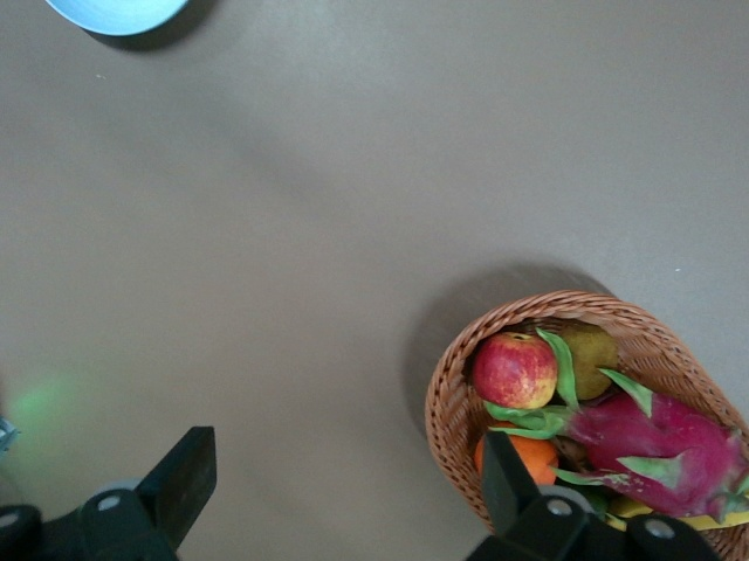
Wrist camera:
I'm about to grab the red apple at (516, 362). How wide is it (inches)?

2.8 in.

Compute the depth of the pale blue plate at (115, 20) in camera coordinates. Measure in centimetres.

43.1 cm.

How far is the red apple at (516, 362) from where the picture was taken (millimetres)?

387 mm.

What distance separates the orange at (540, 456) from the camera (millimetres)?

410 mm.

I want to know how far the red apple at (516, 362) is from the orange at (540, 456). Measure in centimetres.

9.6 cm.

